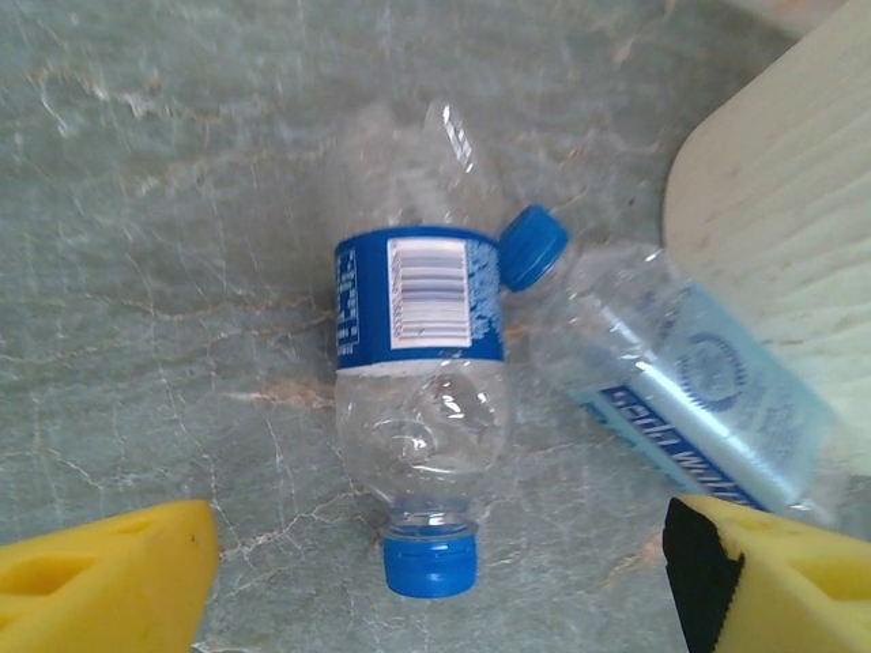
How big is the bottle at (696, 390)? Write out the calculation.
Real span ≈ 16.2 cm
Edges: (504, 231), (837, 507)
Apparent span = √((837 - 504)² + (507 - 231)²) = 433 px
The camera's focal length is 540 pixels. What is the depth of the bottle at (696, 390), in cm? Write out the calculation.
Distance = focal length · real span / apparent span = 540 · 16.2 / 433 = 20.2 cm
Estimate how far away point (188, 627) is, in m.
0.09
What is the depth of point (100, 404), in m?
0.17
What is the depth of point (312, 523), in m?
0.18
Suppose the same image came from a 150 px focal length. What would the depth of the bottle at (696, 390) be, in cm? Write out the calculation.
Distance = focal length · real span / apparent span = 150 · 16.2 / 433 = 5.6 cm
